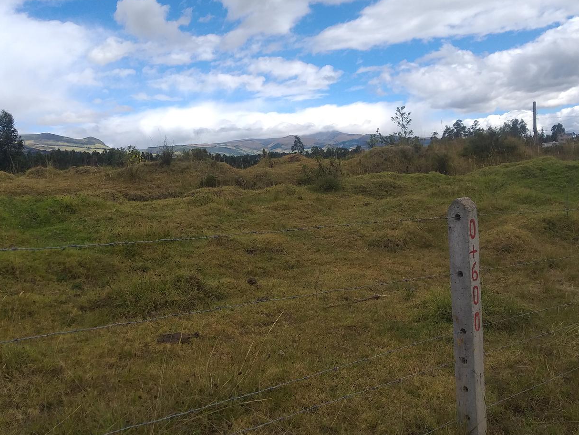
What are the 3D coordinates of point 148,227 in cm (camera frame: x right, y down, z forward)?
(-237, 16, 752)

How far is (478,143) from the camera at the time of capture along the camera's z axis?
1702cm

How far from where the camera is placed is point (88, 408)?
279 cm

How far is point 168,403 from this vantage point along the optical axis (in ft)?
9.26

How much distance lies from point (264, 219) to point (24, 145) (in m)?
20.9

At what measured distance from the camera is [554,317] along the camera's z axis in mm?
4488

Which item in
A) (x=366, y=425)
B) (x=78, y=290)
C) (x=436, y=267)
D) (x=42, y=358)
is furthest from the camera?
(x=436, y=267)

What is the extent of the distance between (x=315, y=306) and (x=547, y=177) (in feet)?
31.5

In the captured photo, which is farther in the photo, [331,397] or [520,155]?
[520,155]

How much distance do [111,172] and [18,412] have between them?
12163 mm

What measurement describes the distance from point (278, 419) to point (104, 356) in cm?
223

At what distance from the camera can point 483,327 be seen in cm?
442

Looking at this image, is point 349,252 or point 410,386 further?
point 349,252

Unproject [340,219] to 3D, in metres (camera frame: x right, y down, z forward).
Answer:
(1.13, 0.05, 9.64)

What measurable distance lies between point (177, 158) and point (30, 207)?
796 centimetres

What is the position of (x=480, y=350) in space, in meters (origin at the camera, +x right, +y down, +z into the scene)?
(1.00, 0.69, 2.32)

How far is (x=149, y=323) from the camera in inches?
189

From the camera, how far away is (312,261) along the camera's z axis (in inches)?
283

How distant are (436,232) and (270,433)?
21.9 ft

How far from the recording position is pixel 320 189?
12.1 meters

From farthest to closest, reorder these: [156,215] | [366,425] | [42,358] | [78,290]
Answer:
[156,215]
[78,290]
[42,358]
[366,425]

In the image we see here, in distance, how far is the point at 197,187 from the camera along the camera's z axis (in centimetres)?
1325

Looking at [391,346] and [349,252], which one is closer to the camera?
[391,346]
